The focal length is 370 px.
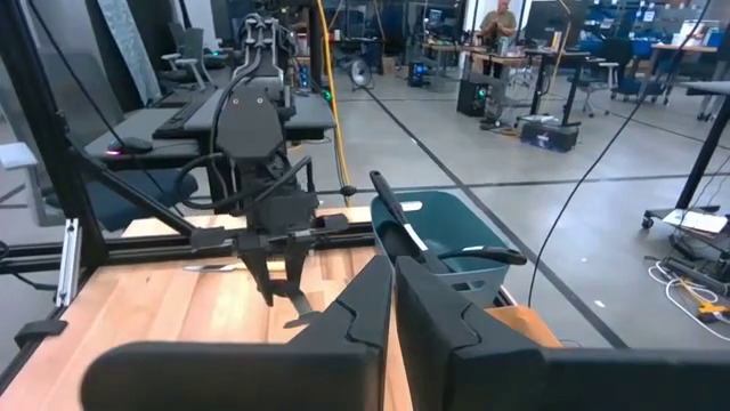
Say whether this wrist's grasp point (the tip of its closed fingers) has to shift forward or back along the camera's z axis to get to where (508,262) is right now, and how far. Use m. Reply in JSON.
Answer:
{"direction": "forward", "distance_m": 0.436}

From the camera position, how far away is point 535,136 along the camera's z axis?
14.075 ft

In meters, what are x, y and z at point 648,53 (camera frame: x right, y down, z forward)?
(4.242, -2.283, 5.408)

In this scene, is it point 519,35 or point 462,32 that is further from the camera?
point 462,32

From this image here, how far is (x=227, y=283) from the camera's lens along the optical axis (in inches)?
26.76

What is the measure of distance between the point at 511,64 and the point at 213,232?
5.19 m

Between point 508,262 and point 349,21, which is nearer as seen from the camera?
point 508,262

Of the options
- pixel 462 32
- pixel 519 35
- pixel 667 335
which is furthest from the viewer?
pixel 462 32

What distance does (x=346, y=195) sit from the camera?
141.7 centimetres

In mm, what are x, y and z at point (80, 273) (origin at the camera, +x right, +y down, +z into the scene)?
(-529, 124, 690)

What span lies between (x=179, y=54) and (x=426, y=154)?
330.9cm

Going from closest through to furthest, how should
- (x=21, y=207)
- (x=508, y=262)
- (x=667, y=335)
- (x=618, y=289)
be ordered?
1. (x=508, y=262)
2. (x=667, y=335)
3. (x=618, y=289)
4. (x=21, y=207)

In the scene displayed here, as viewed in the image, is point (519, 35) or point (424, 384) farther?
point (519, 35)

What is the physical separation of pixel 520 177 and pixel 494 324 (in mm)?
3694

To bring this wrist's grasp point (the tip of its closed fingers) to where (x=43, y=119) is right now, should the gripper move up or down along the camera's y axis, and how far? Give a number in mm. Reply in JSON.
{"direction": "up", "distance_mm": 159}

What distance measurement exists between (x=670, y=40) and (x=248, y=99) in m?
7.19

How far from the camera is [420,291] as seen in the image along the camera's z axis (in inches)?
3.14

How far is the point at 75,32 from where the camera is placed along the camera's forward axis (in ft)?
13.71

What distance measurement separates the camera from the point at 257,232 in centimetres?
41.2

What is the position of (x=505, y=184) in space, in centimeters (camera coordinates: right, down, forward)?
(128.1, -20.7, 327.6)

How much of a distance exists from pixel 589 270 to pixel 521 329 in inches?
77.76

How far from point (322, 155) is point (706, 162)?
3.02 m

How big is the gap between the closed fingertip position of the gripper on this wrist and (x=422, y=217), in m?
0.69

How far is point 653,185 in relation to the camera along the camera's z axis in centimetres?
329.3

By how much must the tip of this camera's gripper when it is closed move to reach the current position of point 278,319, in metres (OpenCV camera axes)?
(-0.146, 0.163, 0.495)

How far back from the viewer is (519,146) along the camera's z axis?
4230 mm

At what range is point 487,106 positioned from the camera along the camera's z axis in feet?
16.84
